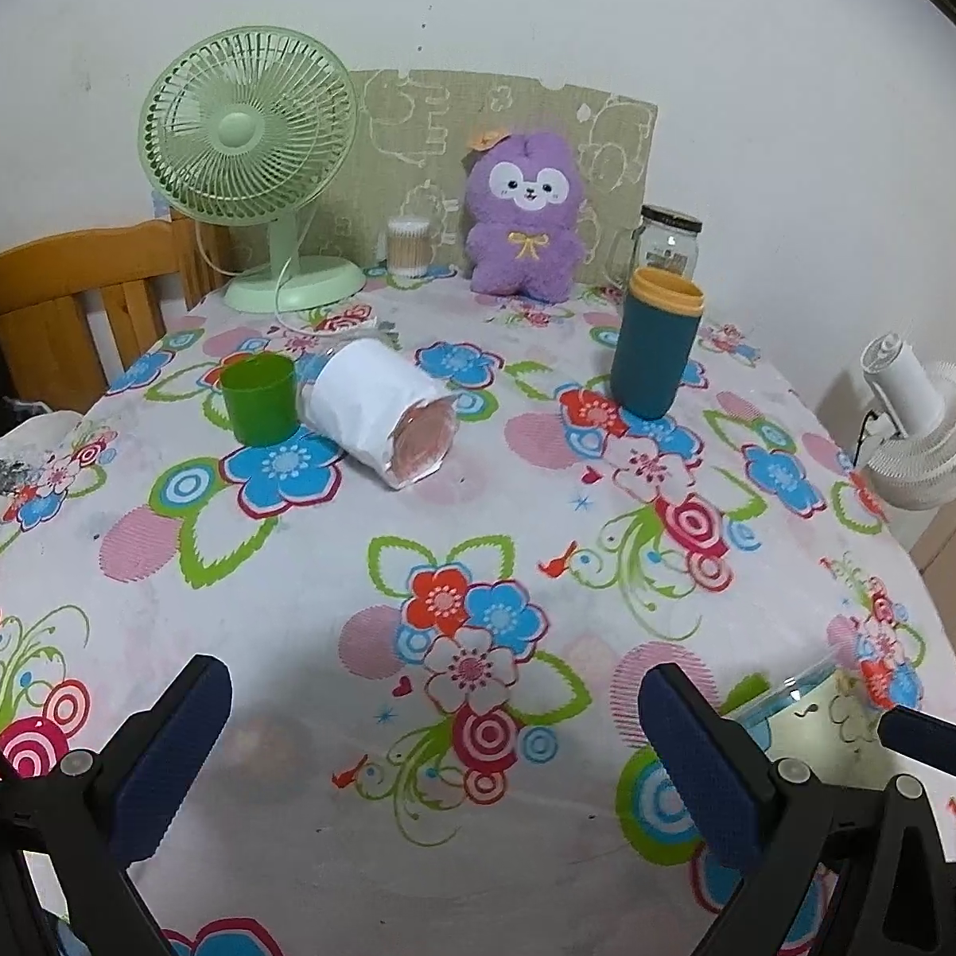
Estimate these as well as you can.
(1) To push the green fan closer to the purple plush, which way in the camera image should the gripper shove it, left or right?
Solution: right
(2) If you cropped inward from the right edge of this photo, which would be cut off first, the green fan or the purple plush?
Solution: the purple plush
(3) Looking from the camera, on which side of the white roll would you fail to find the teal tumbler, right or left?
Solution: left
(4) With only the camera's flash lighting them and equally reflective surfaces, which should I tell someone will look dimmer, the teal tumbler or the purple plush?
Solution: the purple plush
(5) With the purple plush in the right hand and the white roll in the left, each pinched across its width, which hand has the smaller gap between its fingers, left arm or right arm?
Solution: left arm
(6) To guard the white roll against a sideways collision with the teal tumbler, on which side of the white roll should a bumper go, right or left?
Solution: right
